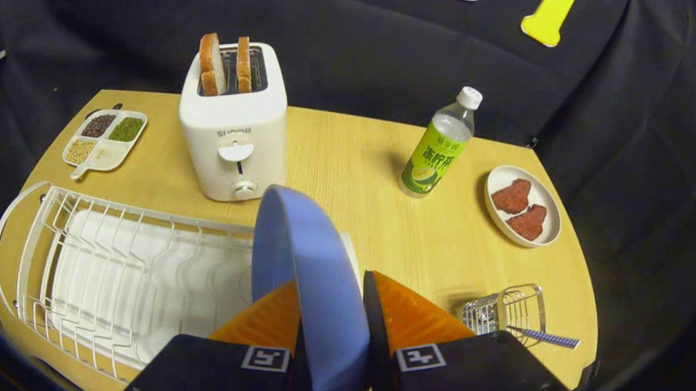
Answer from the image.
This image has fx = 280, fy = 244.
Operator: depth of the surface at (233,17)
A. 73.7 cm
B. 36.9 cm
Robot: B.
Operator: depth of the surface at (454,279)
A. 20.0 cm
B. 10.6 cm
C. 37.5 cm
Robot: C.
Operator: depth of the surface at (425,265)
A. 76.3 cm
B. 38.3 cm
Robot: B.
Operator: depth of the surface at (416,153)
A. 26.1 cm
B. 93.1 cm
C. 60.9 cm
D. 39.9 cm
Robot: D.
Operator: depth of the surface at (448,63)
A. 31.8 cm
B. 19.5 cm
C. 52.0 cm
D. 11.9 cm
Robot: C.
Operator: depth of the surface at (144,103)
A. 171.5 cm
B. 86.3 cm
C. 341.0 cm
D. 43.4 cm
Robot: D.
